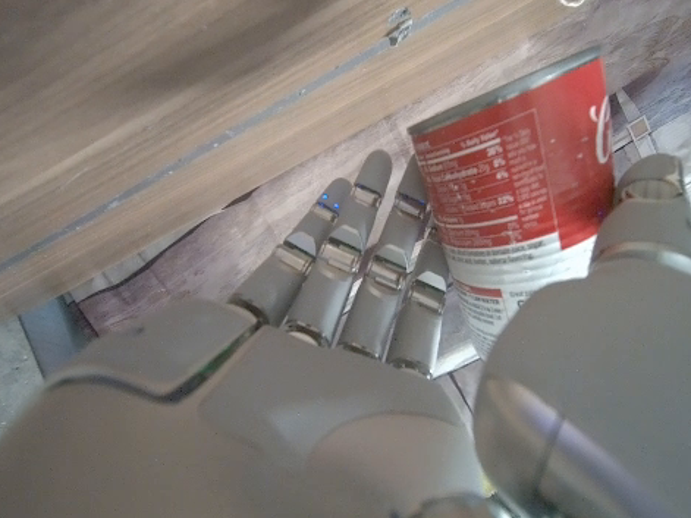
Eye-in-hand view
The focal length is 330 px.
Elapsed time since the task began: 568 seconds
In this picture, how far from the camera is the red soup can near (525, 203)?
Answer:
3.6 in
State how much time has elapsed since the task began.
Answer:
568 seconds have elapsed since the task began.
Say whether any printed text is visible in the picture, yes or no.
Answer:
Yes
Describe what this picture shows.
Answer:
A gray robotic hand with jointed fingers is next to a tilted red and white can, with a wood-look board and a wood-patterned surface behind it.
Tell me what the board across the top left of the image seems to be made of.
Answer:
Wood or wood laminate
